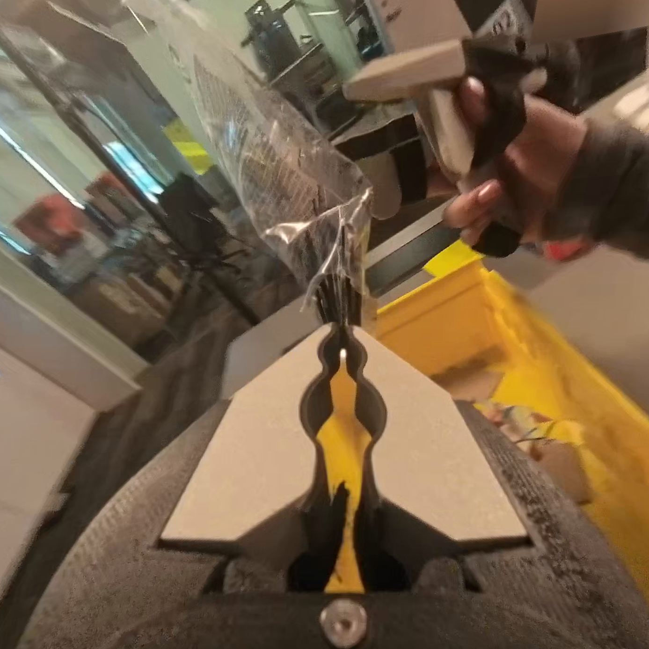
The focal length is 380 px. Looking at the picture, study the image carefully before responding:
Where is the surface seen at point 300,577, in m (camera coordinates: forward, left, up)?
(0.258, 0.017, -0.187)

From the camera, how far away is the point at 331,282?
147 millimetres

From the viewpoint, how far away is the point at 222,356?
8.781ft

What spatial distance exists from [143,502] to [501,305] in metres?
0.318

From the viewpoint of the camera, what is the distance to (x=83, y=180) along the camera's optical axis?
5457 mm

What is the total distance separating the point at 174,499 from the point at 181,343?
3.570 metres

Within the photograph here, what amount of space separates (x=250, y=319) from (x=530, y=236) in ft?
2.490

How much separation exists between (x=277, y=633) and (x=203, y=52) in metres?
0.199

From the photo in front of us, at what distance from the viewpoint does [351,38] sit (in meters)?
4.079

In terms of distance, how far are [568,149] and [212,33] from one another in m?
0.194

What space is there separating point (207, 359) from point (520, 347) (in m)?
2.688

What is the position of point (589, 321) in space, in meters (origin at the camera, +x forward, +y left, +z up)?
(0.349, -0.255, 0.001)

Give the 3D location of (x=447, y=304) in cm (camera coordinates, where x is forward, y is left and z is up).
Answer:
(36.8, -12.2, 1.7)

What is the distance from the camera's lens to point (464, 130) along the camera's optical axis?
0.205 metres

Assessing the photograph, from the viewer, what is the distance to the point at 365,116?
4640mm

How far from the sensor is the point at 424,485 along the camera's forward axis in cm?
7.0

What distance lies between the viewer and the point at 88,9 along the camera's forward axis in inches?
183.68

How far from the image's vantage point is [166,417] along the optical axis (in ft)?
8.135
